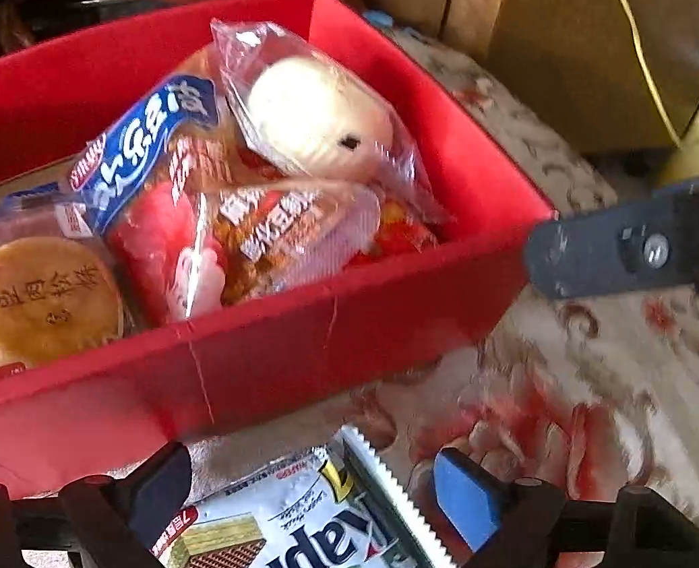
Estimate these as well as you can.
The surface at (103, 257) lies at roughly 159mm from the camera.
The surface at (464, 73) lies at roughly 320mm from the camera.
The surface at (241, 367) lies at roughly 126mm from the camera.
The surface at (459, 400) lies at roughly 182mm from the camera.
